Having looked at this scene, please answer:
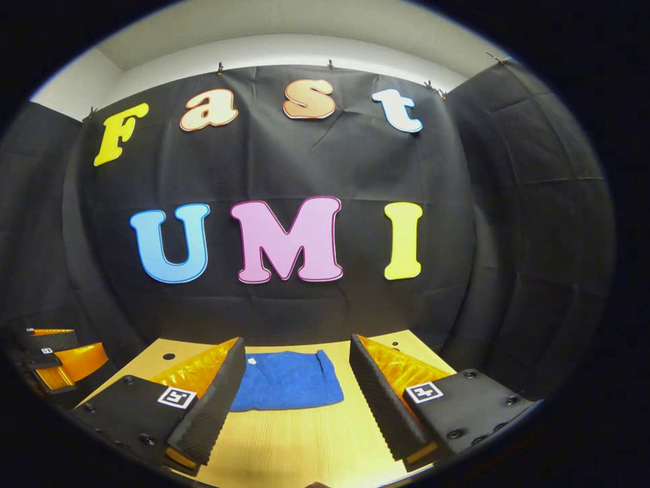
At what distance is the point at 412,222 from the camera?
30.63 inches

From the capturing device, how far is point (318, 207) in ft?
2.32

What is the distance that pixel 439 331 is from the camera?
0.91 metres

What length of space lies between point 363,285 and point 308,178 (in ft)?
1.55

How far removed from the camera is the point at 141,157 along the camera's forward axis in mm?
545

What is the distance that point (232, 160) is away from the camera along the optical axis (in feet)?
2.08

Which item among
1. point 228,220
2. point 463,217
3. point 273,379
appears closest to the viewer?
point 273,379

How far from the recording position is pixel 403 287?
0.81 m

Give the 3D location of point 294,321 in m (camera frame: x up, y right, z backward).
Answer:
(-0.332, -0.109, -0.762)

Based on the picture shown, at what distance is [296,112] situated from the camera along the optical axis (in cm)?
65.5

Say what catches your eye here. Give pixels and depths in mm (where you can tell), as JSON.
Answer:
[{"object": "counter", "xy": [291, 447]}, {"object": "garment", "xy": [288, 379], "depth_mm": 542}]

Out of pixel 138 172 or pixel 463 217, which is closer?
pixel 138 172

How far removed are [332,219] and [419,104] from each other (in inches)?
29.38

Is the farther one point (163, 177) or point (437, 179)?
point (437, 179)

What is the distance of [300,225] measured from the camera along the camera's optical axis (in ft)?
2.32

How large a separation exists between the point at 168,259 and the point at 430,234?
3.326ft

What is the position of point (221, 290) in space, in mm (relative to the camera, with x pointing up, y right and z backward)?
(-190, -365, -694)

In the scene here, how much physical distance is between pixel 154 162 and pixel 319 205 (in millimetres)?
654
